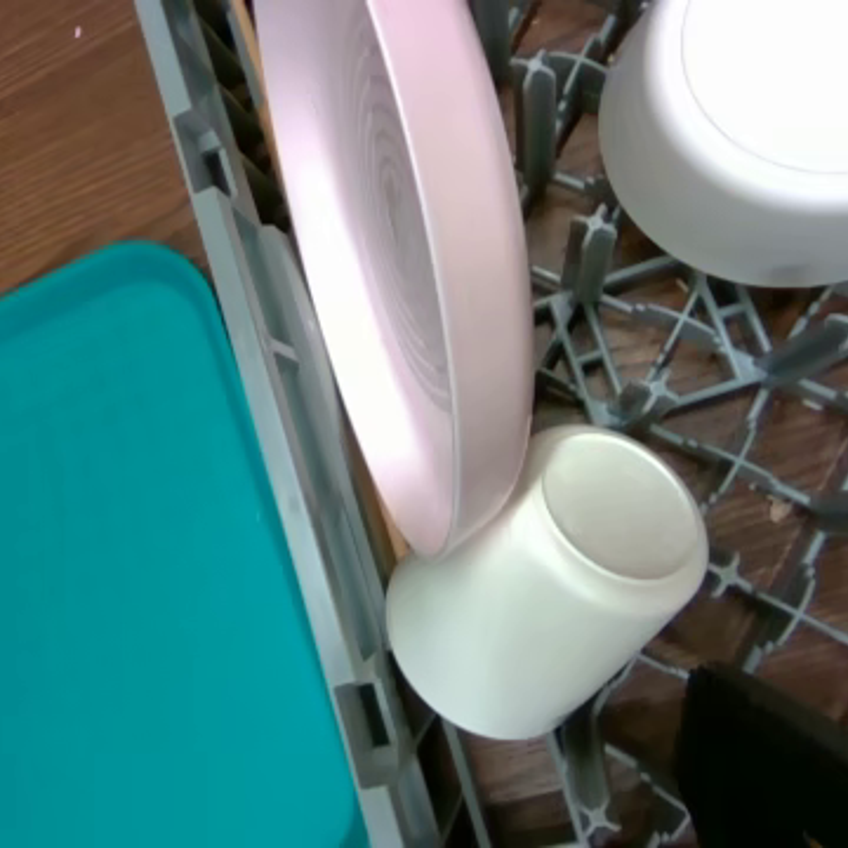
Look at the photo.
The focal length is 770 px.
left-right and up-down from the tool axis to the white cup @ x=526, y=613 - 5.4 cm right, 5.5 cm down
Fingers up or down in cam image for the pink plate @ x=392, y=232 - up
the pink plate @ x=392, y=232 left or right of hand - right
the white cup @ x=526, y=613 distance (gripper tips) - 11.5 cm
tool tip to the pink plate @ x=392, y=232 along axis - 17.3 cm
